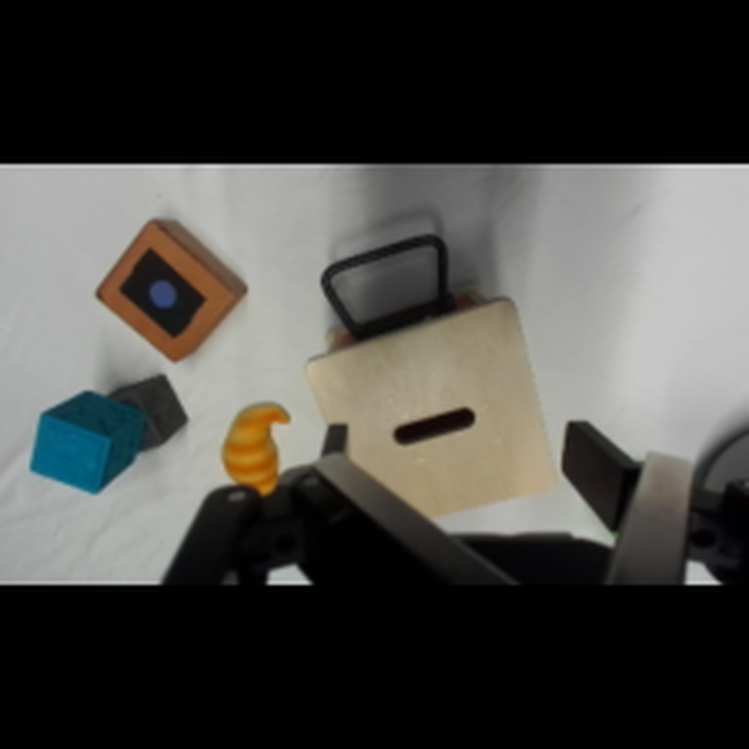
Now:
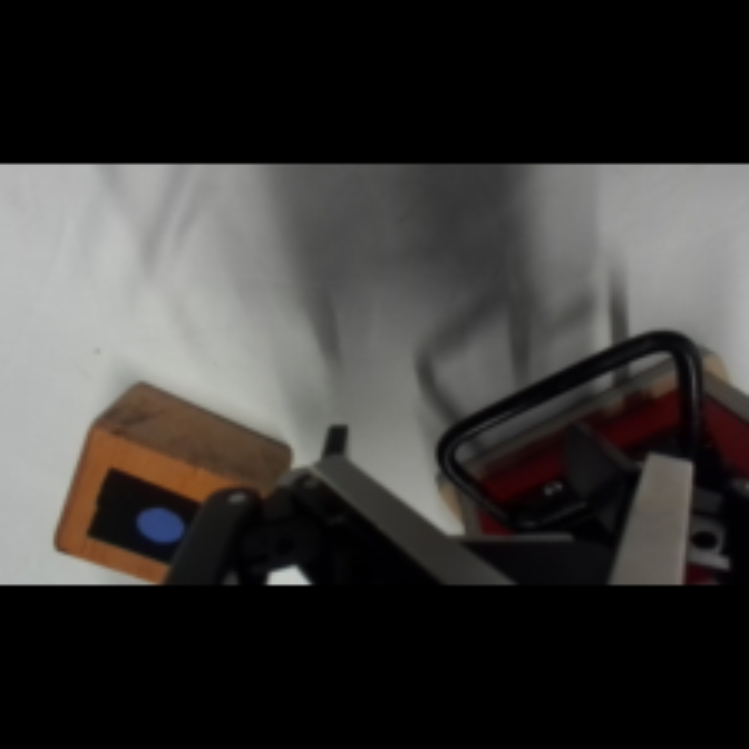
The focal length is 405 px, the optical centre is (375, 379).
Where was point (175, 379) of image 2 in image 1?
[195, 224]
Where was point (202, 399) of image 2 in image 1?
[206, 240]
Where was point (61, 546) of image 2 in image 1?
[99, 294]
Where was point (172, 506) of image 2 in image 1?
[174, 282]
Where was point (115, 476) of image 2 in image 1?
[150, 254]
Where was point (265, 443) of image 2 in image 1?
[234, 276]
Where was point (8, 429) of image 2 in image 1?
[86, 228]
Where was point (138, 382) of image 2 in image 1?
[174, 219]
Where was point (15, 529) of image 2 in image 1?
[57, 300]
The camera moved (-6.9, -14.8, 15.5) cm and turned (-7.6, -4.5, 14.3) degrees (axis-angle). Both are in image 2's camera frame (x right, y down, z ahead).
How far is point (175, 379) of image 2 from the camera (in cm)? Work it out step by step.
In image 1: (195, 224)
Lens distortion: small
With the camera's turn undone = (195, 224) rotated by (7.6, 4.5, -14.3) degrees = (184, 214)
Parallax in y = 214 − 379 = -165 px
Pixels from centre = 214 − 379 = -165 px
Depth = (focal length × move down − pixels from centre × move ahead) / parallax = (405 × (-14.8) − (-165) × 15.5) / (-165) = (-5994 − (-2557.5)) / (-165) = -3436.5 / (-165) = 20.8 cm
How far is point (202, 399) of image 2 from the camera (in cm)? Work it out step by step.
In image 1: (206, 240)
Lens distortion: small
With the camera's turn undone = (206, 240) rotated by (7.6, 4.5, -14.3) degrees = (199, 227)
Parallax in y = 227 − 399 = -172 px
Pixels from centre = 227 − 379 = -152 px
Depth = (focal length × move down − pixels from centre × move ahead) / parallax = (405 × (-14.8) − (-152) × 15.5) / (-172) = (-5994 − (-2356)) / (-172) = -3638 / (-172) = 21.2 cm
